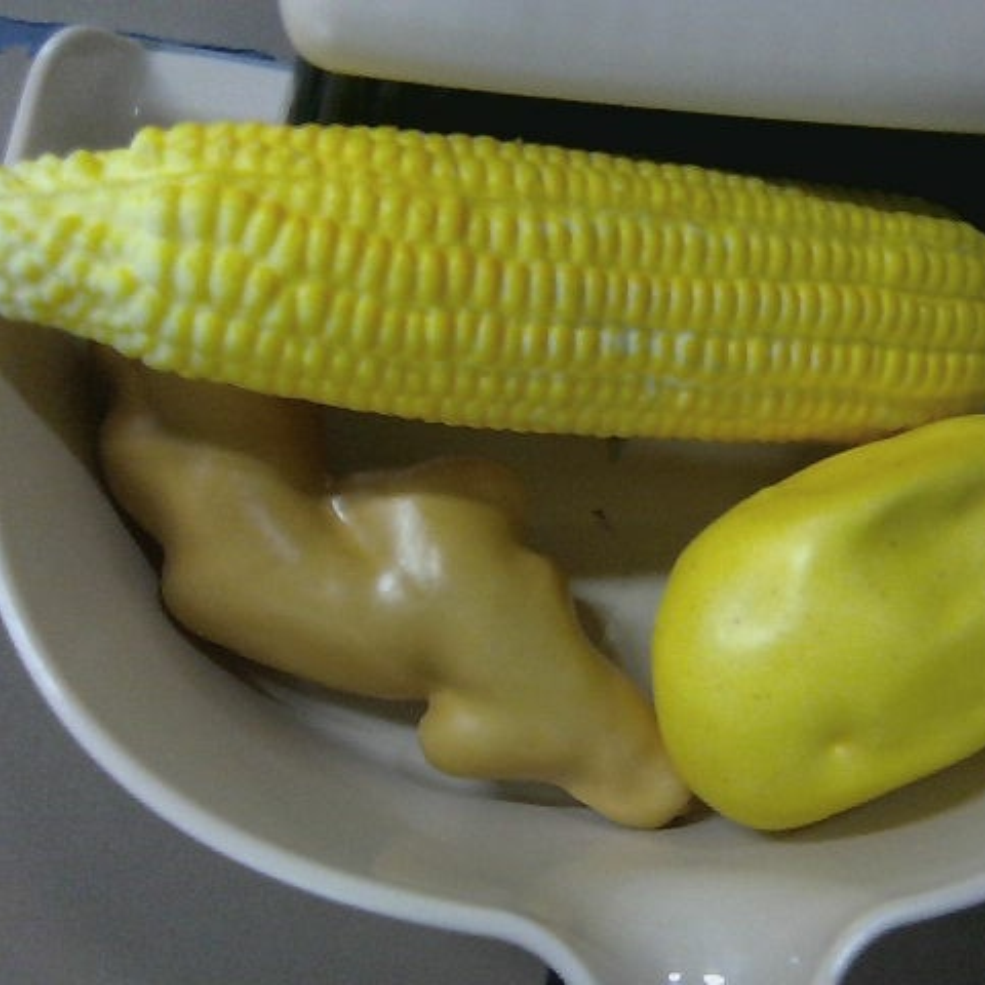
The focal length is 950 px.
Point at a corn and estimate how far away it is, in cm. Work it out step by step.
Pixel: (501, 278)
Edges: (474, 425), (505, 143)
Apparent span = sqrt((505 - 474)**2 + (425 - 143)**2) = 284 px
Real span ~ 4.5 cm
Distance = focal length * real span / apparent span = 950 * 4.5 / 284 = 15.1 cm
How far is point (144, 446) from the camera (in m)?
0.157
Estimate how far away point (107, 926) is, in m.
0.182
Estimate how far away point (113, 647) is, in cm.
14.8
